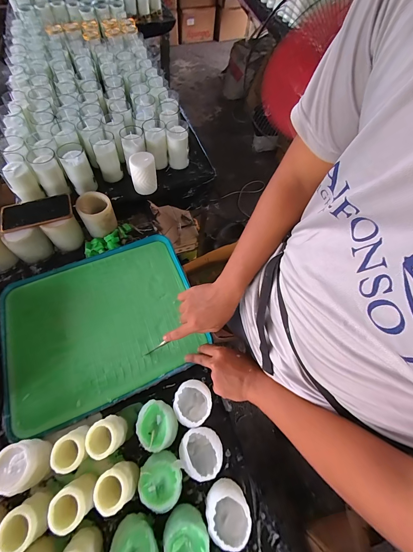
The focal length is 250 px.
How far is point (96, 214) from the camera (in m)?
0.645
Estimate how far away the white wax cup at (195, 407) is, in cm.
50.6
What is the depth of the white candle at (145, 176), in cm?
73.0
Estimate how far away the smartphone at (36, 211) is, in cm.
61.9
